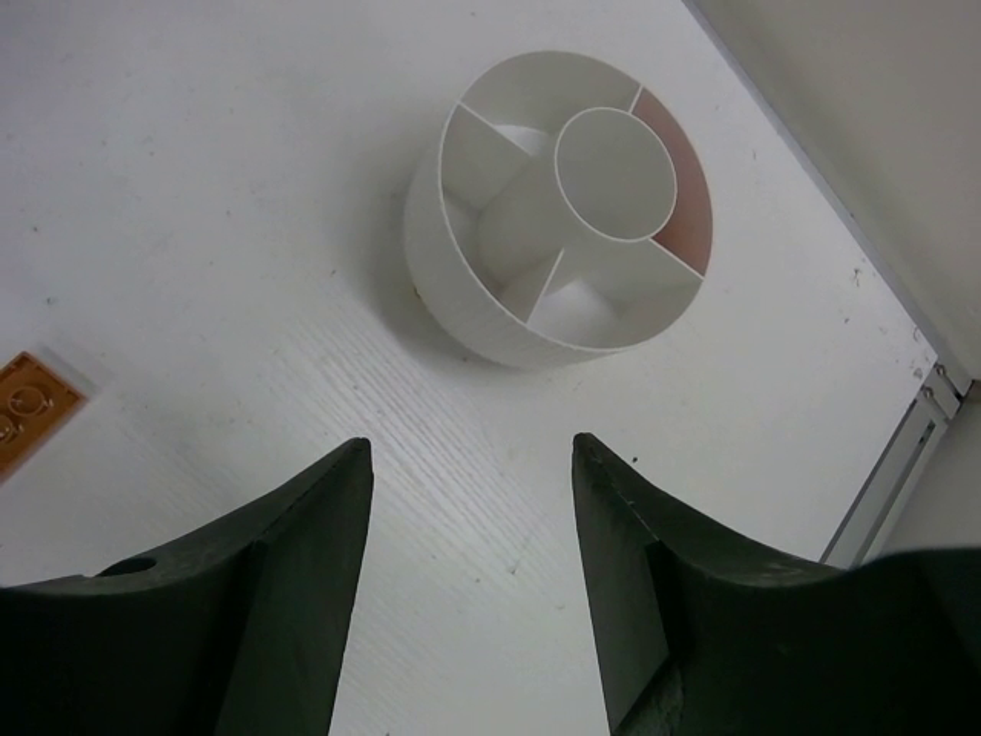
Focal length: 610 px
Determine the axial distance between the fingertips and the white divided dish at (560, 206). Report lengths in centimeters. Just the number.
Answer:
13.5
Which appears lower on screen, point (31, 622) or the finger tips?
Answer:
point (31, 622)
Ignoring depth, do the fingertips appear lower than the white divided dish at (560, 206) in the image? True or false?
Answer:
true
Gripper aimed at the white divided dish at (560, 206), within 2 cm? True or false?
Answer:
false
